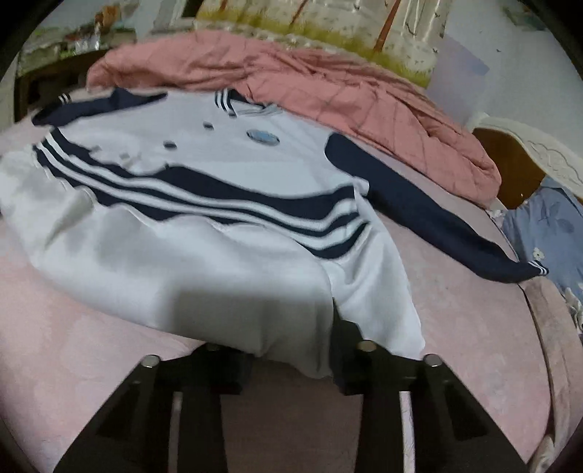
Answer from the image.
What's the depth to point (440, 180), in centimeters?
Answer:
53.2cm
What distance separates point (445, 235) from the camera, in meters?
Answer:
0.298m
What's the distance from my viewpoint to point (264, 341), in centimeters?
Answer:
9.5cm
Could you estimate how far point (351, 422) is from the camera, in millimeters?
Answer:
96mm
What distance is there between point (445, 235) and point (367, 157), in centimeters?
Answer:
21.9cm
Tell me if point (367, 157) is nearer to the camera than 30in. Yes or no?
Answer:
Yes
